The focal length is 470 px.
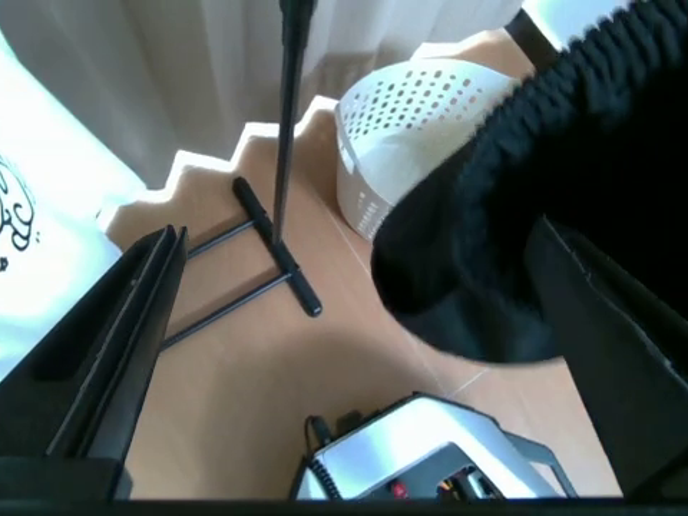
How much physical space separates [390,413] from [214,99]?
2.240 ft

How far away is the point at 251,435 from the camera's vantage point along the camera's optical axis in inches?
40.95

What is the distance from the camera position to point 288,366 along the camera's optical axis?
1093mm

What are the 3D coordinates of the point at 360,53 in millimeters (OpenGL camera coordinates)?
(40, 480, -1094)

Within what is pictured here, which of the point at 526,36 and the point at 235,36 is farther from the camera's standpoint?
the point at 526,36

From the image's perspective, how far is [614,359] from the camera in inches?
4.39

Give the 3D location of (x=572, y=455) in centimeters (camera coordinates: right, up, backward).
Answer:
(53.4, -46.1, -110.6)

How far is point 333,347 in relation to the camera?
3.670ft

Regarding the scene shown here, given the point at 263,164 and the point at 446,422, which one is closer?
the point at 446,422

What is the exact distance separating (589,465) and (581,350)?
1.20 metres

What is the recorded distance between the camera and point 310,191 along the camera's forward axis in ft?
4.01

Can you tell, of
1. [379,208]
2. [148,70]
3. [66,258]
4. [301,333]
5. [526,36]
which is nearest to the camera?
[66,258]

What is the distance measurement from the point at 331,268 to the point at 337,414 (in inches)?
13.77

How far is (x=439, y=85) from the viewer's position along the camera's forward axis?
1071 millimetres

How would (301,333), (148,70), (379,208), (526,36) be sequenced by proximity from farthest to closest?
(526,36)
(301,333)
(379,208)
(148,70)

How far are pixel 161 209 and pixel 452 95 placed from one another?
743mm

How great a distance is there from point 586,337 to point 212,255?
42.27 inches

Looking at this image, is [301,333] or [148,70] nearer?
[148,70]

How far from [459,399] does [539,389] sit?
203mm

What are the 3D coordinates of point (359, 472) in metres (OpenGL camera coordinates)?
(0.027, -0.378, -0.823)

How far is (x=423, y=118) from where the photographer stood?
117.0 centimetres

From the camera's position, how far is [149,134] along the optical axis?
0.90 m

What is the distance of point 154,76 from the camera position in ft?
2.67
